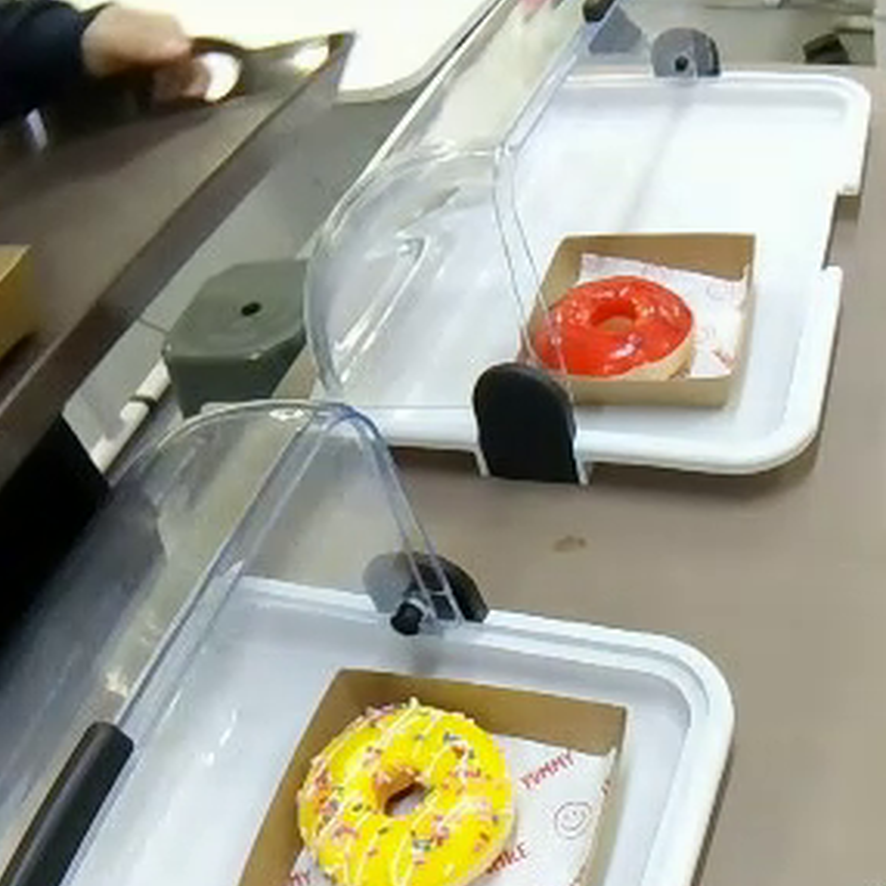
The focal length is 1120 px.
Q: Based on this photo, what's the distance between the red donut located at column 614, row 329 and the yellow donut located at column 413, row 856? Use a full sentence.
A: The red donut located at column 614, row 329 and the yellow donut located at column 413, row 856 are 34.3 cm apart.
Q: Is the red donut located at column 614, row 329's width under 10 cm? Write 1 for yes and 0 for no.
A: 1
Q: From this vantage point, how far off is the yellow donut located at column 413, row 856? Use a full sentence.
A: The distance from the camera to the yellow donut located at column 413, row 856 is 45.0 cm.
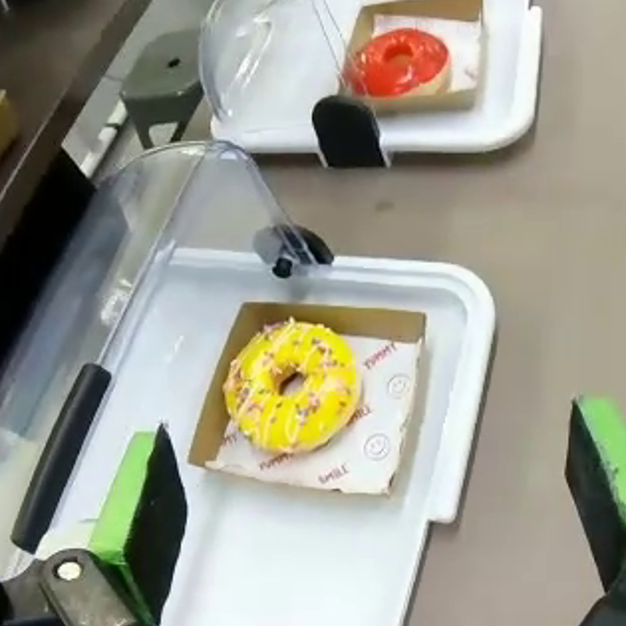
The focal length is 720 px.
Q: Based on this photo, what's the distance between the red donut located at column 402, row 60 and the paper box located at column 358, row 460? Use a full sentence.
A: The red donut located at column 402, row 60 and the paper box located at column 358, row 460 are 36.5 cm apart.
Q: Is the paper box located at column 358, row 460's width under 30 cm? Write 1 for yes and 0 for no.
A: 1
Q: From this vantage point, how far off is the paper box located at column 358, row 460? Use a full sentence.
A: The distance from the camera to the paper box located at column 358, row 460 is 45.2 cm.
